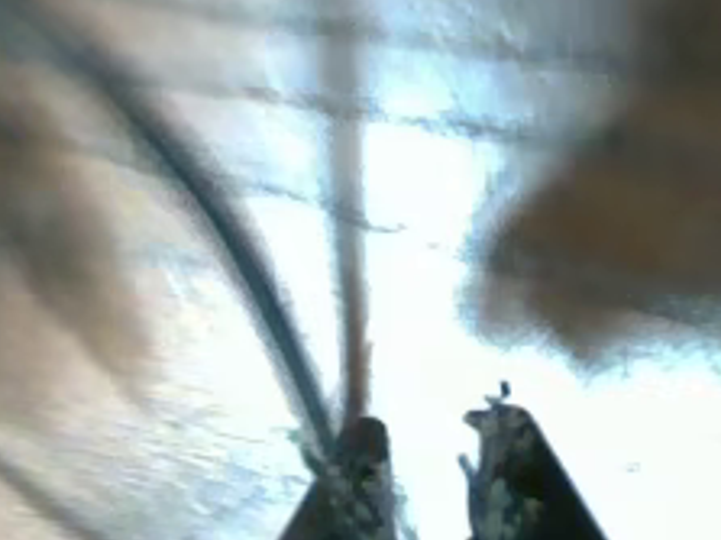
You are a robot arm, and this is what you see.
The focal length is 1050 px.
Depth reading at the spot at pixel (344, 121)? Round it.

4 inches

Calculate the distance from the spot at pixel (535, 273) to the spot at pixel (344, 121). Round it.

1 inch

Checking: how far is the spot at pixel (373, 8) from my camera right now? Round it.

4 inches

